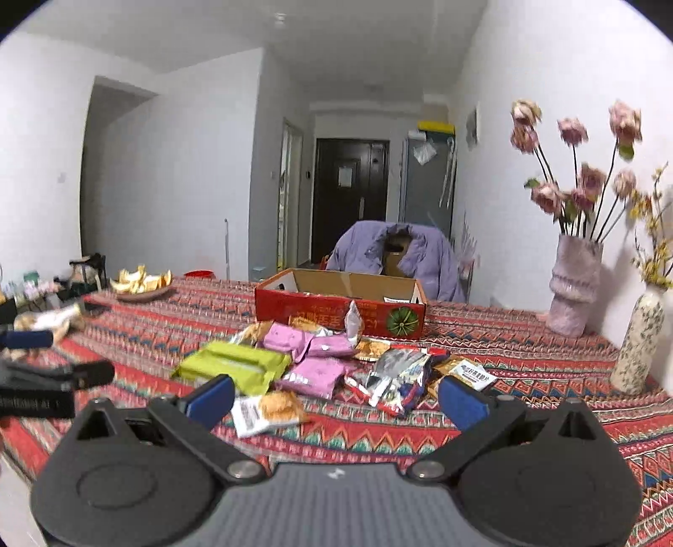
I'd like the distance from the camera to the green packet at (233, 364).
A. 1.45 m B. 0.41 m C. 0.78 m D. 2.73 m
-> B. 0.41 m
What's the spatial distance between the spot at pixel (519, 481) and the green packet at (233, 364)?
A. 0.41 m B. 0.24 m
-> A. 0.41 m
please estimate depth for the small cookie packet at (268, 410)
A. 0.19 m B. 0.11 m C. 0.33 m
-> C. 0.33 m
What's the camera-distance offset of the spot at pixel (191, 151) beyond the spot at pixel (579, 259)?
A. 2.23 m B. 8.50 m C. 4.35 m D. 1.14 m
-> A. 2.23 m
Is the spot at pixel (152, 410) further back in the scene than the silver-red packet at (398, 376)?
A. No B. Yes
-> A. No
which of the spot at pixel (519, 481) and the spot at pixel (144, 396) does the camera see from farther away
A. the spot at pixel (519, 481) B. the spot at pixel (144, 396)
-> B. the spot at pixel (144, 396)
